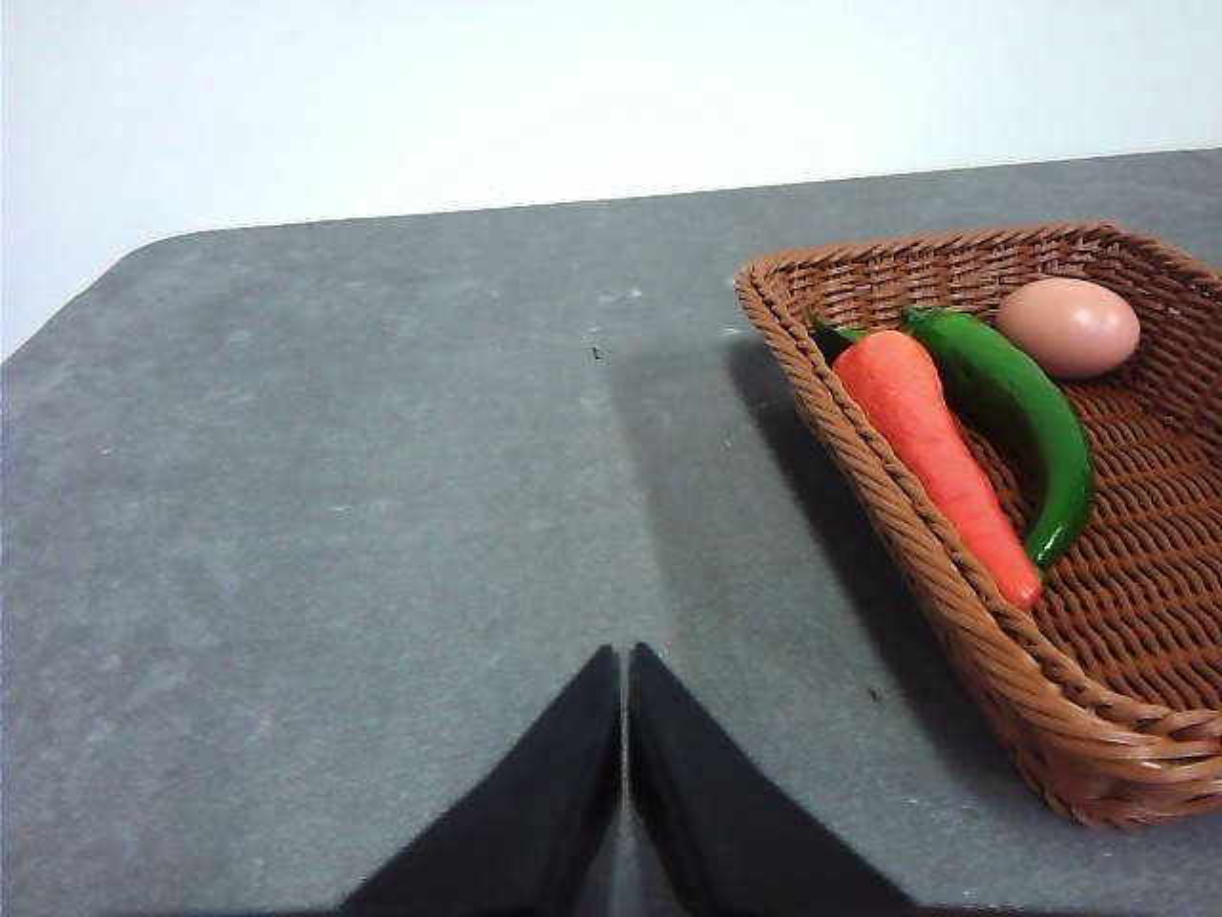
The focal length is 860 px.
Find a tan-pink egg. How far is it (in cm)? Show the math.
Pixel: (1070, 325)
Edges: (1028, 285), (1120, 366)
Size in pixels = sqrt((1120 - 1028)^2 + (366 - 285)^2) = 123 px
True size: about 5.3 cm
Depth = focal length * true size / size in pixels = 860 * 5.3 / 123 = 37.1 cm
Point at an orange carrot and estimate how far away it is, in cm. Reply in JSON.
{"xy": [936, 449], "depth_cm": 30.5}
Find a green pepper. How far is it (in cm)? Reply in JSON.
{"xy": [1022, 423], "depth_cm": 33.4}
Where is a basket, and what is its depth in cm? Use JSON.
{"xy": [917, 526], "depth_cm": 23.5}
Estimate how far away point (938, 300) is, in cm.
42.3
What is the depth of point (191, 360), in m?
0.506
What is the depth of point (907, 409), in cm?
32.2
